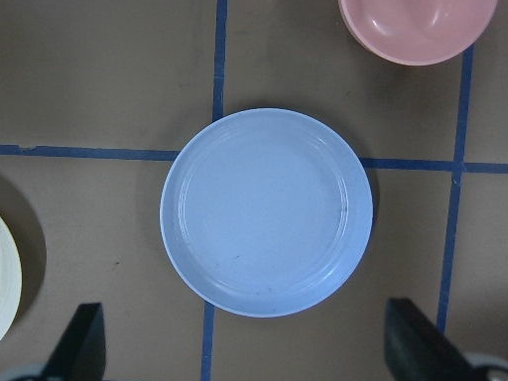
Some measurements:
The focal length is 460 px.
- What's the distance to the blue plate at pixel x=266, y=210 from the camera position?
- 456 mm
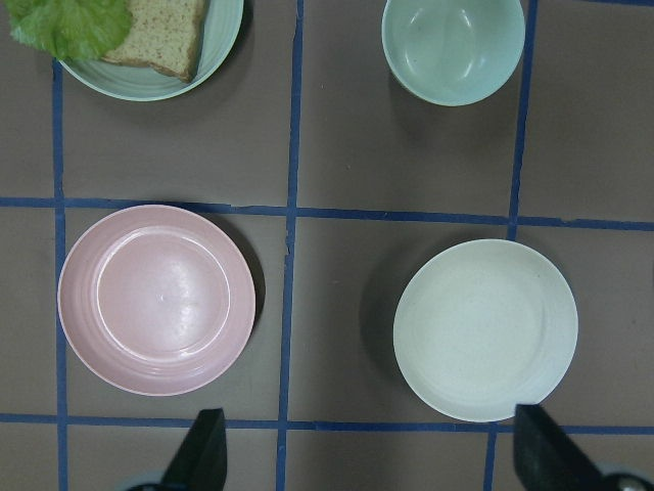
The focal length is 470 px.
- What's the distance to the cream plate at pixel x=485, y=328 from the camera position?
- 528 mm
